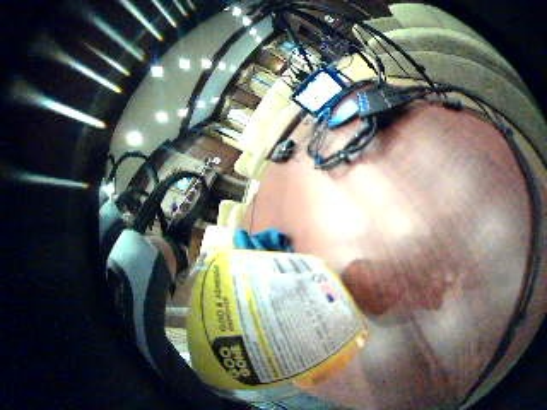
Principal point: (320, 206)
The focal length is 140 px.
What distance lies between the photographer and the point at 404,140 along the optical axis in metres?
0.141

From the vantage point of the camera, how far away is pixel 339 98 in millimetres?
305

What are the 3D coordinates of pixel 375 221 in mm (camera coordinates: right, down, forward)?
(61, 16, 150)

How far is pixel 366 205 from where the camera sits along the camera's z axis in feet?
0.534

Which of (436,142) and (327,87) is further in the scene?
(327,87)

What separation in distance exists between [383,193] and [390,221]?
0.033 metres

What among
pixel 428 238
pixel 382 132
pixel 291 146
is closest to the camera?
pixel 428 238

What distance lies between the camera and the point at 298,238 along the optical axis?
0.798 feet

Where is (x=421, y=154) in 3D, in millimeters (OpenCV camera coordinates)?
(112, -58, 122)

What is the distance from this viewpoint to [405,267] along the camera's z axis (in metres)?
0.112

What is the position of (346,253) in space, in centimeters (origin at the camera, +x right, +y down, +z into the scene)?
(3.2, 5.8, 16.6)

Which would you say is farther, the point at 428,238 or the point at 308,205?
the point at 308,205

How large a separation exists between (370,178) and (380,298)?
14.1cm

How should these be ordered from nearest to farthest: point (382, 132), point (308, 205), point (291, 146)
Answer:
point (382, 132), point (308, 205), point (291, 146)

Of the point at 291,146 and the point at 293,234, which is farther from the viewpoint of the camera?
the point at 291,146

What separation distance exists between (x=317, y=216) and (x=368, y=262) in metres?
0.110

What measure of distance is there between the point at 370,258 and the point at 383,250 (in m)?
0.018

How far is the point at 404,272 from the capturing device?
0.111 metres

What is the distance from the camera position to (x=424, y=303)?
0.277 ft

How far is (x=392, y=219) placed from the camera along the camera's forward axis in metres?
0.136

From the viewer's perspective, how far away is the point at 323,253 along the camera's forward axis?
191 millimetres

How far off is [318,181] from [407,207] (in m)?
0.154

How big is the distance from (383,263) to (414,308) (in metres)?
0.060
